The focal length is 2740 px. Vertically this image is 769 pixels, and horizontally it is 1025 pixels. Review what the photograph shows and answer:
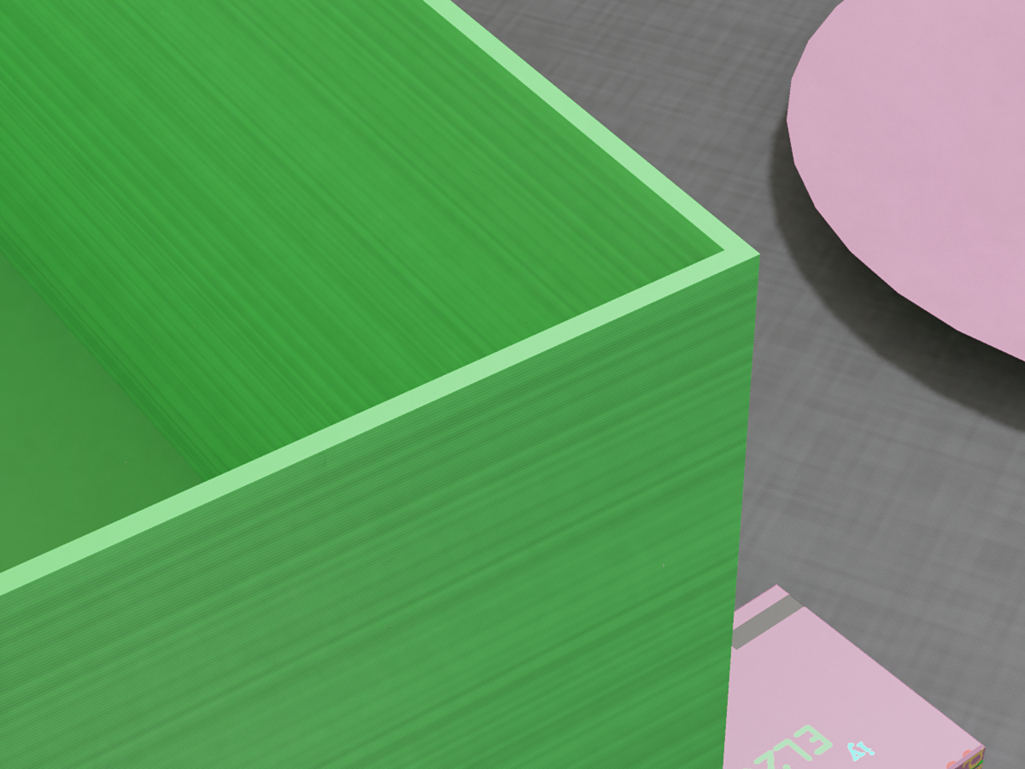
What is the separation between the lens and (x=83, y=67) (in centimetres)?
69.9

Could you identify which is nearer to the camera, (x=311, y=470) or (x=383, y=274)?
(x=311, y=470)

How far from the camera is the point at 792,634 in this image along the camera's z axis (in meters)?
0.665

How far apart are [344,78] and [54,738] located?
0.187 meters

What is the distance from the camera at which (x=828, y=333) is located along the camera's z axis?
79.4 cm

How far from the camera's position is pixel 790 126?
838 millimetres

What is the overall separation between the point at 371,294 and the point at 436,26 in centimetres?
9.1

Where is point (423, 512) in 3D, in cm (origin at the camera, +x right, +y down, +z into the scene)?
(-1.5, 2.1, 45.3)

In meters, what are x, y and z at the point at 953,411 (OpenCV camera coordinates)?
(0.123, 0.008, 0.768)

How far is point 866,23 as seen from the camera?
0.884 meters

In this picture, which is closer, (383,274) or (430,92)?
(430,92)

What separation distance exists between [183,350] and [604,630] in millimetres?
244

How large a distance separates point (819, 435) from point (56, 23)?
0.235 metres

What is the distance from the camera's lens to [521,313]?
54.2 cm

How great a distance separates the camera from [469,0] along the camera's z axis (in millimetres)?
926

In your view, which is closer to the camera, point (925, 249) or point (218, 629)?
point (218, 629)

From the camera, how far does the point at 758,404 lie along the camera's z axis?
30.32 inches

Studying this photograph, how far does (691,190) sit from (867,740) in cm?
25.2

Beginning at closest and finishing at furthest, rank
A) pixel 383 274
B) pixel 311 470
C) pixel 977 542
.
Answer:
pixel 311 470
pixel 383 274
pixel 977 542

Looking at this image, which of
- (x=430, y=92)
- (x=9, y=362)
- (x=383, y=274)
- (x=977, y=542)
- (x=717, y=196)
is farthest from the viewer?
(x=717, y=196)

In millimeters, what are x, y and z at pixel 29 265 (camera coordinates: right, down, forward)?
(-141, -35, 800)

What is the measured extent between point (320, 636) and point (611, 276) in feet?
0.308

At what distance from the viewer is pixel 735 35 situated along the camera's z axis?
910mm
